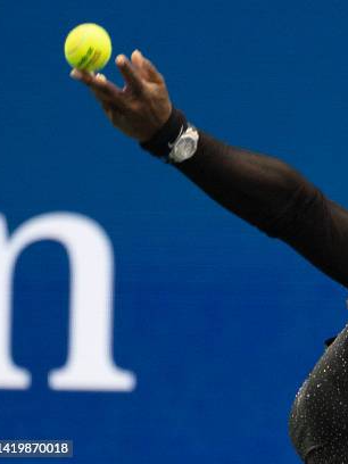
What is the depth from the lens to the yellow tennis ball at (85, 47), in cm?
861.8
